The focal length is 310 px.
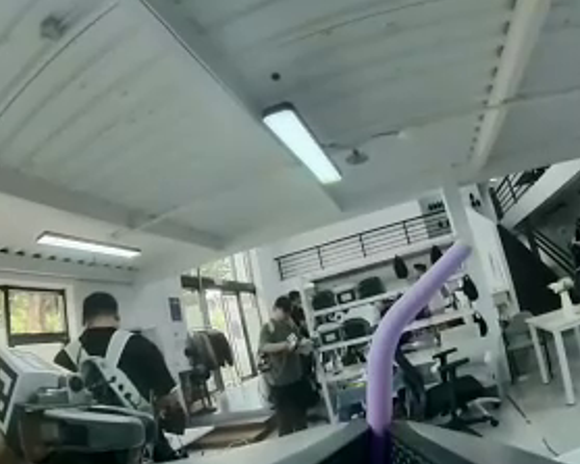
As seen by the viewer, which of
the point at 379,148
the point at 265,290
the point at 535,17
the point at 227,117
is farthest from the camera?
the point at 265,290

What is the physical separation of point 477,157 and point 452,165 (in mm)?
396

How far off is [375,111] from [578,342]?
3114mm

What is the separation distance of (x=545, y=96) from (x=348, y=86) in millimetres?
1800

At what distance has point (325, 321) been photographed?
378.5 cm

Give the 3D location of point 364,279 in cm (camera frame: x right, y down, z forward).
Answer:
(90.0, 58.3, 377.2)

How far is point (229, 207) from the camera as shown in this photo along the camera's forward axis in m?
4.004

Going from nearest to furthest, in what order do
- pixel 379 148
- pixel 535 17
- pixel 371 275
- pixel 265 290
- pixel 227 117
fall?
pixel 535 17
pixel 227 117
pixel 379 148
pixel 371 275
pixel 265 290

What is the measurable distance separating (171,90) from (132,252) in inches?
93.19

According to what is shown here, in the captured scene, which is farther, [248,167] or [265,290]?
[265,290]

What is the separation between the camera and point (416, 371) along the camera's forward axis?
2.273 meters

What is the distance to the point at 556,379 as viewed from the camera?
2.244 m

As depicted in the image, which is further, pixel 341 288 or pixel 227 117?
pixel 341 288

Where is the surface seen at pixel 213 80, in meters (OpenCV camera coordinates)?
(-0.459, -0.852, 1.794)

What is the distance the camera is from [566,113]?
2.576 meters

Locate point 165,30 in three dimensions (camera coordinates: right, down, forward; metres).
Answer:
(-0.637, -0.959, 1.450)

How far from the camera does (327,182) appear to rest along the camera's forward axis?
2.963m

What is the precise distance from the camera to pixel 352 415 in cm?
274.3

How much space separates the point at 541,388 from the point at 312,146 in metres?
3.150

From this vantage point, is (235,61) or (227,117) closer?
(235,61)

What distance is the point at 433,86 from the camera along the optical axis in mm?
2303

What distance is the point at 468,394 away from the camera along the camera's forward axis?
1931 mm

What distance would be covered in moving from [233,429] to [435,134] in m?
4.578
